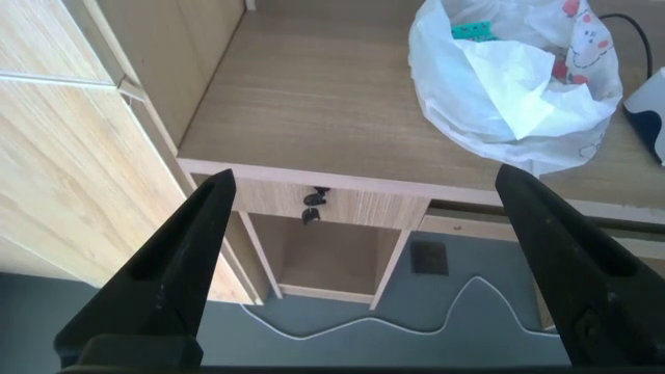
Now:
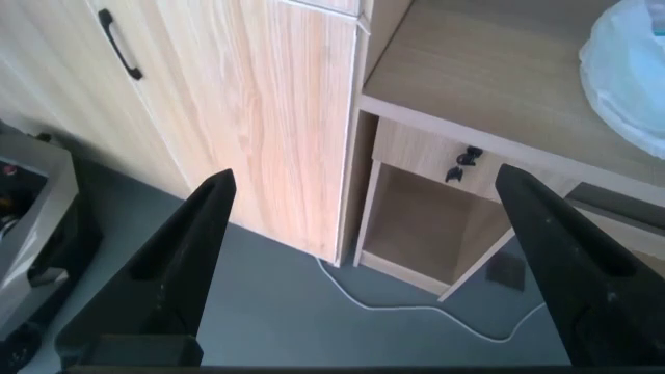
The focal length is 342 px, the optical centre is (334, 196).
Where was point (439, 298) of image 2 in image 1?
[370, 307]
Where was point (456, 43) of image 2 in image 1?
[285, 69]
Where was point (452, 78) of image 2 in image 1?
[281, 113]
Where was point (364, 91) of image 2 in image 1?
[180, 154]
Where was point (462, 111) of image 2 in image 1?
[292, 151]
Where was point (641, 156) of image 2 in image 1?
[478, 160]
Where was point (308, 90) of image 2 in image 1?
[117, 164]
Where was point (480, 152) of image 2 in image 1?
[326, 190]
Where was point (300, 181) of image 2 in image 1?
hidden
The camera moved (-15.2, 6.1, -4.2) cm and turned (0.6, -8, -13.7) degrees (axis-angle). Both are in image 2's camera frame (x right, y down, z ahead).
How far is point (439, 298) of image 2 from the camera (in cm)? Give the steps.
Match in image 1: (370, 307)
Lens distortion: small
With the camera's turn undone = (370, 307) rotated by (-0.6, 8, 13.7) degrees = (390, 324)
Disparity in x = 390 - 439 = -49 px
Pixels from centre = 390 - 334 = 56 px
Depth = (focal length * move right - pixels from centre * move ahead) / disparity = (342 * (-15.2) - 56 * (-4.2)) / (-49) = (-5198.4 - (-235.2)) / (-49) = -4963.2 / (-49) = 101.3 cm
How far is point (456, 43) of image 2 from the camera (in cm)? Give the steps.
Match in image 1: (285, 69)
Lens distortion: small
With the camera's turn undone = (285, 69) rotated by (-0.6, 8, 13.7) degrees = (363, 71)
Disparity in x = 363 - 456 = -93 px
Pixels from centre = 363 - 334 = 29 px
Depth = (focal length * move right - pixels from centre * move ahead) / disparity = (342 * (-15.2) - 29 * (-4.2)) / (-93) = (-5198.4 - (-121.8)) / (-93) = -5076.6 / (-93) = 54.6 cm
